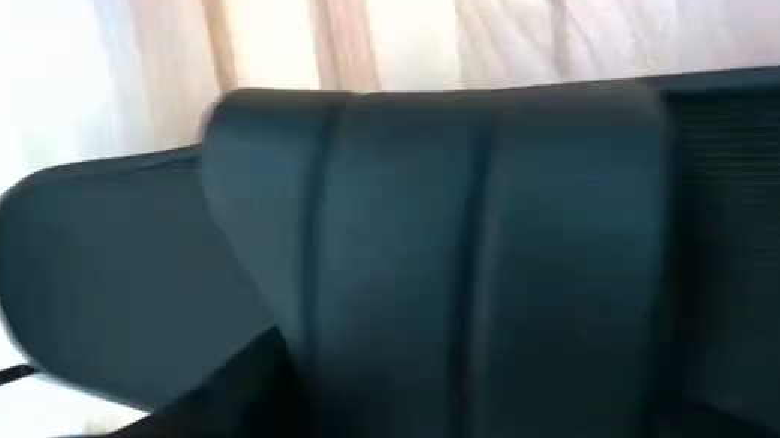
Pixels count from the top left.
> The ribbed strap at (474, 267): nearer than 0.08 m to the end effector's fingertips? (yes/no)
yes
